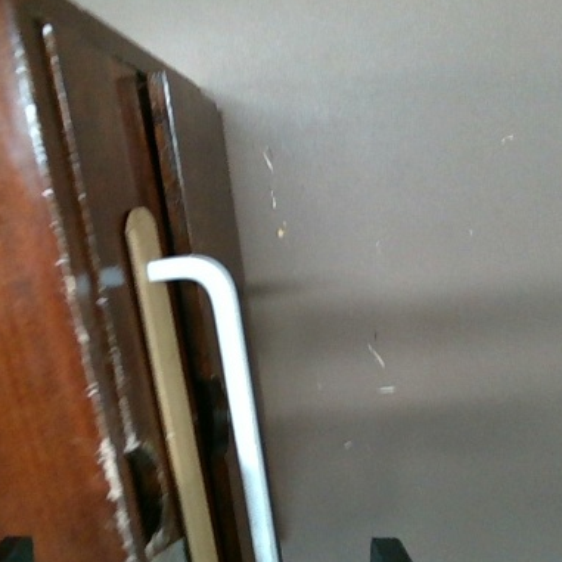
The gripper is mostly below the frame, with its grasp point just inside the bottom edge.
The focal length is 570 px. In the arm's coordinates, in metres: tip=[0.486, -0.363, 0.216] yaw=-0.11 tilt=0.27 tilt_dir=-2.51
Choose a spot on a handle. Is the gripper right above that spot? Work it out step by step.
Handle: pixel (242, 434)
Going straight down, the gripper lands at: (246, 444)
Gap right in the picture: about -0.001 m
Gap up in the picture: about 0.004 m
Picture right, in the arm's axes = (cos(yaw), sin(yaw)) = (cos(-0.11), sin(-0.11)) = (0.994, -0.110)
Picture up, in the arm's axes = (-sin(yaw), cos(yaw)) = (0.110, 0.994)
Move = gap right * picture right + gap up * picture up = -0.001 * (0.994, -0.110) + 0.004 * (0.110, 0.994) = (-0.001, 0.004) m
Target = tip + move = (0.486, -0.363) + (-0.001, 0.004) = (0.485, -0.359) m
Distance to move = sqrt((-0.001)^2 + 0.004^2) = 0.004 m
Lined up (within 0.02 m)? 0.004 < 0.02, so yes
